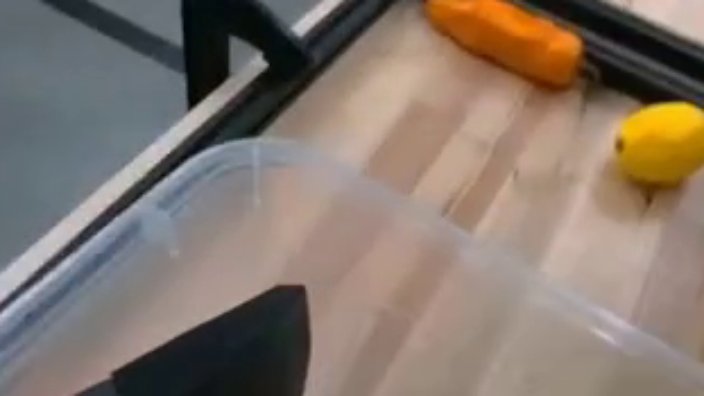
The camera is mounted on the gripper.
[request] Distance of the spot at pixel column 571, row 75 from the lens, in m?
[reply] about 0.496 m
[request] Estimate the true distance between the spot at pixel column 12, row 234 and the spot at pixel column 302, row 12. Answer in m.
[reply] about 0.856 m
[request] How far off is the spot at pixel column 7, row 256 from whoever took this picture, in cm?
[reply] about 140.1 cm
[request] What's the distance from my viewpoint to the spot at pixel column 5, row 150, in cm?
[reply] about 154.8 cm
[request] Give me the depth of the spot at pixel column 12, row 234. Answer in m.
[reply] about 1.432 m
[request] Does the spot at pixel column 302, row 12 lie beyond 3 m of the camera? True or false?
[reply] false
